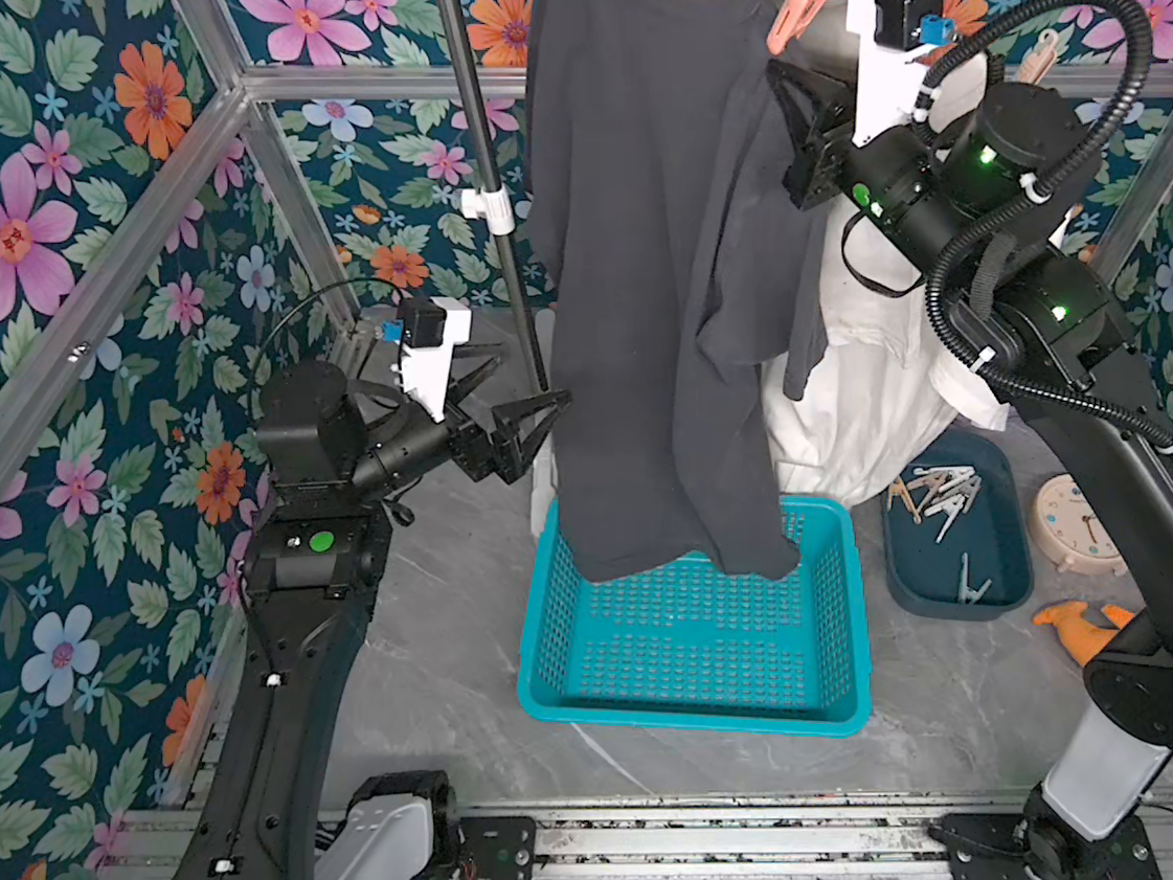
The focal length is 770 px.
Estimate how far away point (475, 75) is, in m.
0.679
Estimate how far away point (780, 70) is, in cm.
52.7
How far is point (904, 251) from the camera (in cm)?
49.9
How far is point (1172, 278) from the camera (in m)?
1.053
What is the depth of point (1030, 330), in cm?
43.0
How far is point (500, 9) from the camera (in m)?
0.894
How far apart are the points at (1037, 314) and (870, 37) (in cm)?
18.7
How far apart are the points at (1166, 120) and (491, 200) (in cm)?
87.9
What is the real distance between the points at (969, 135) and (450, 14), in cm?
44.1
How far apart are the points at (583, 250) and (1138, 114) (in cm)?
76.0
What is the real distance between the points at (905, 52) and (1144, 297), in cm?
87.5
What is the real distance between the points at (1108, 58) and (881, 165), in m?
0.615
